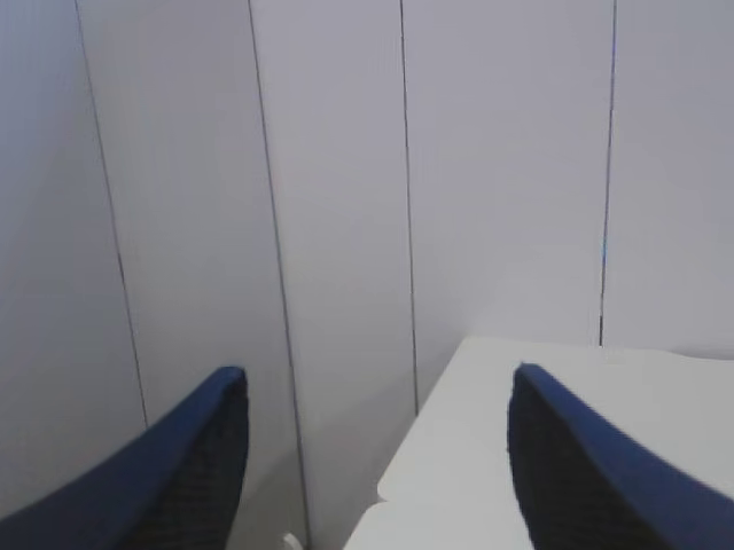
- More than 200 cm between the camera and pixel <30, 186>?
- no
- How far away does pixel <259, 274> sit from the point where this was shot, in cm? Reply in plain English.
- In this image, the depth of pixel <259, 274> is roughly 132.6 cm.
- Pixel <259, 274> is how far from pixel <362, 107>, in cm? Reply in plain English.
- In the real scene, pixel <362, 107> and pixel <259, 274> are separated by 45.2 cm, point to point.
